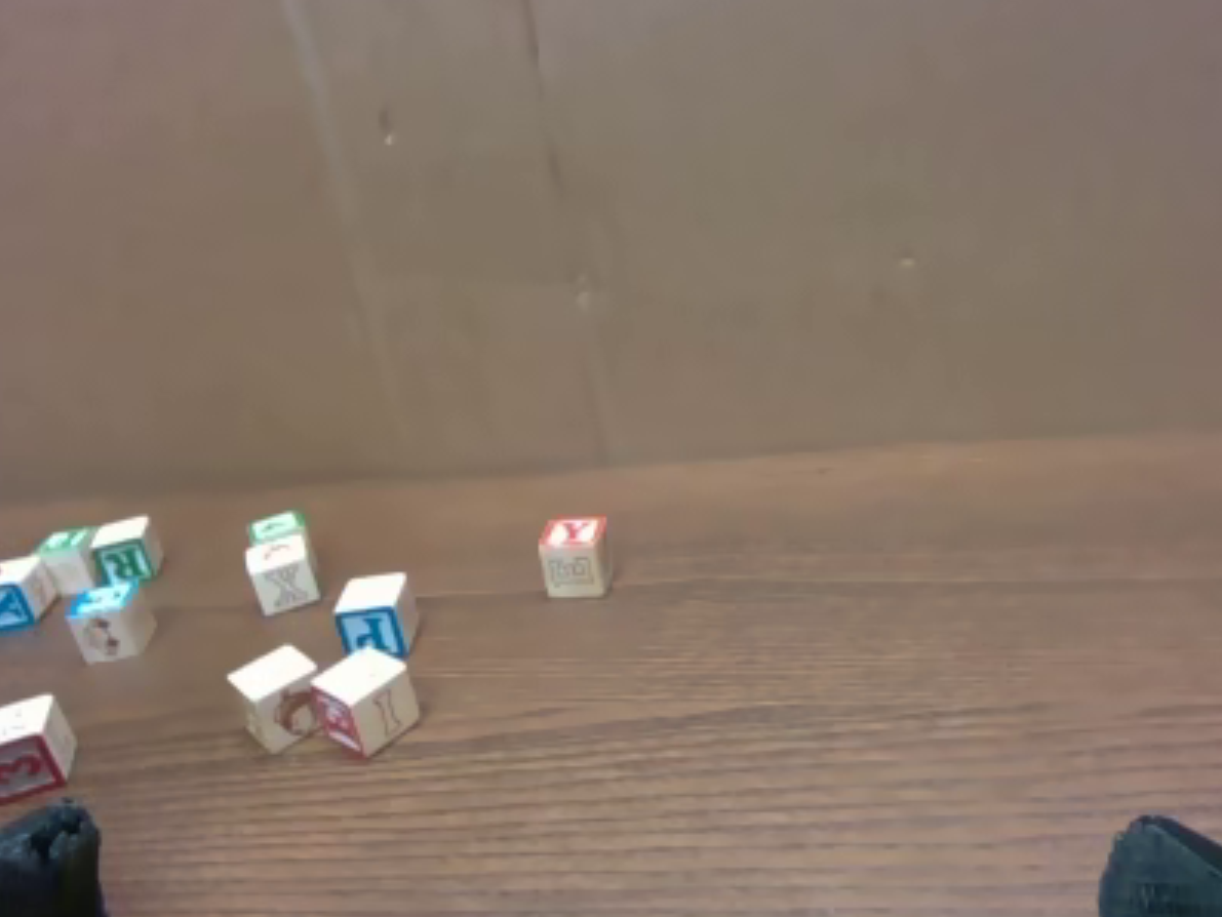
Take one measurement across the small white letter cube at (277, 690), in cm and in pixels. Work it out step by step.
True size ~ 3.8 cm
Opposite edges: (262, 659), (301, 736)
Size in pixels = sqrt((301 - 262)**2 + (736 - 659)**2) = 86 px
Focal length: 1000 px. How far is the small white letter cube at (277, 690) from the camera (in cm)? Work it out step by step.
Distance from the camera = focal length * true size / size in pixels = 1000 * 3.8 / 86 = 44.2 cm
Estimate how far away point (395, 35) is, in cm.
56.9
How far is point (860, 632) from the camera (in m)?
0.446
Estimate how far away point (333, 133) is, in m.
0.602
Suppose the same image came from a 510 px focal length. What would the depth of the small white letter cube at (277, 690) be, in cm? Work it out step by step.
Distance from the camera = focal length * true size / size in pixels = 510 * 3.8 / 86 = 22.5 cm
